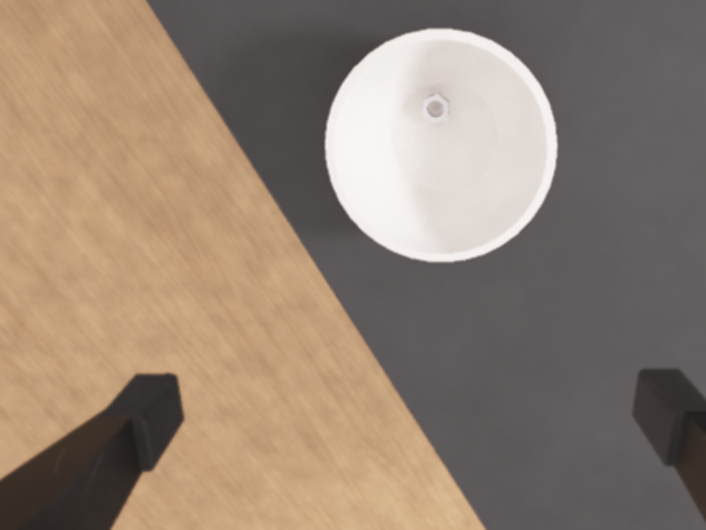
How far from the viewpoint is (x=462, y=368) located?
0.927 ft

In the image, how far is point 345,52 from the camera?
238 millimetres

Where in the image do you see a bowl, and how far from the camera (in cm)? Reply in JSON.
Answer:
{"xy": [448, 161], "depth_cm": 24.2}

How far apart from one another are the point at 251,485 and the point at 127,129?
0.875 metres

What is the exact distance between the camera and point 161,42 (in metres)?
1.115

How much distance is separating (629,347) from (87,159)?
1.189 metres

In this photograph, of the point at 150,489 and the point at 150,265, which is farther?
the point at 150,489

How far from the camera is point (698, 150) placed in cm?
22.3

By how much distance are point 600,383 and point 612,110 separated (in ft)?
0.411

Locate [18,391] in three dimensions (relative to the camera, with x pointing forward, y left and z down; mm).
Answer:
(1520, 796, 305)

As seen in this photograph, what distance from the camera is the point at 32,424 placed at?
1.557 m

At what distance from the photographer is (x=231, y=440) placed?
4.768ft

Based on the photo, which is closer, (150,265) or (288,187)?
(288,187)

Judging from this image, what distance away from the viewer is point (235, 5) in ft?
0.789

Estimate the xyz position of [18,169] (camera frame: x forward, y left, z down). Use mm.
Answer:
(1276, 658, -187)

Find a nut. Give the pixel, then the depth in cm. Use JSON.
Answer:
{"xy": [429, 114], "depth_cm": 23.1}

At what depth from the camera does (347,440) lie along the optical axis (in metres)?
1.385

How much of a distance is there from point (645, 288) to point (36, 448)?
1689 millimetres
